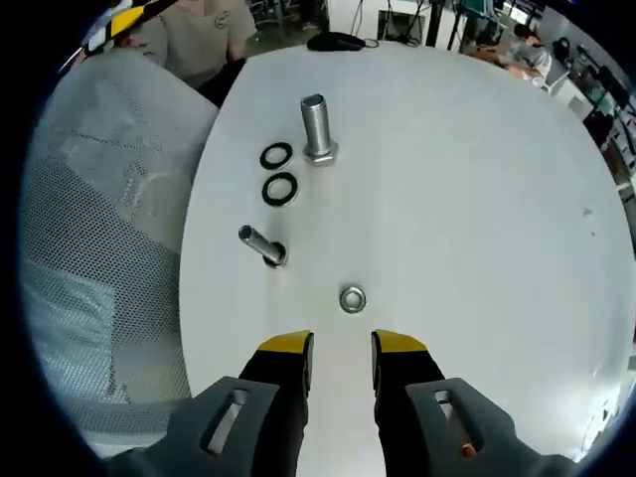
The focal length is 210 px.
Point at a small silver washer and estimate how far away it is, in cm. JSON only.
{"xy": [352, 292], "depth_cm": 15.0}
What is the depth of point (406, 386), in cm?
5.7
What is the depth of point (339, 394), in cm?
12.8
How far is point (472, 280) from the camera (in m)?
0.15
